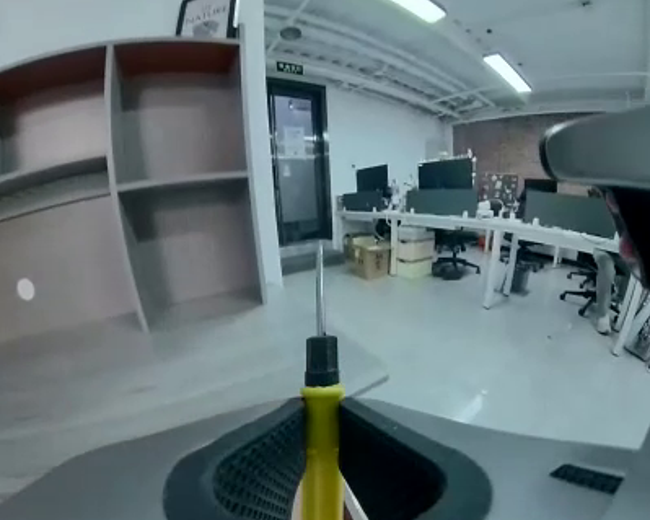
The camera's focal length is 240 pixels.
Find the distance between the screwdriver at (320, 442) and the camera. Measure in metres. Answer in JSON.
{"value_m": 0.09}
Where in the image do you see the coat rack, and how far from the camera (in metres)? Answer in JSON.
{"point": null, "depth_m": null}
